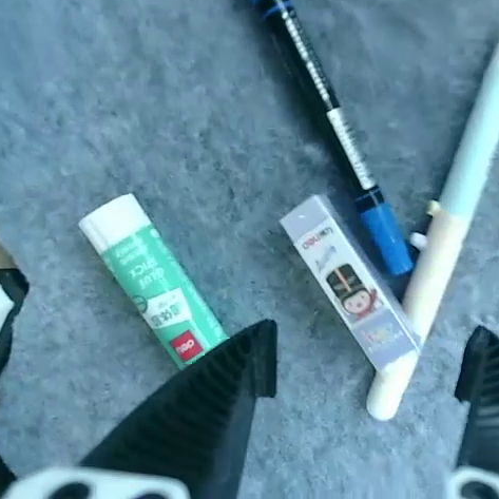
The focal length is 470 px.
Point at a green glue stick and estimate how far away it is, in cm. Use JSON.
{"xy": [150, 277], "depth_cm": 15.7}
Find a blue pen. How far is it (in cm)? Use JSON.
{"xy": [329, 119], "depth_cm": 15.9}
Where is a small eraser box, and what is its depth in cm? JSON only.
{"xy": [350, 283], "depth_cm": 15.9}
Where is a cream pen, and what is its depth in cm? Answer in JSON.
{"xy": [461, 204], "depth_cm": 16.2}
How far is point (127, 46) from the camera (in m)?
0.161
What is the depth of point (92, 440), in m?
0.180
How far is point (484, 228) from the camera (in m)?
0.173
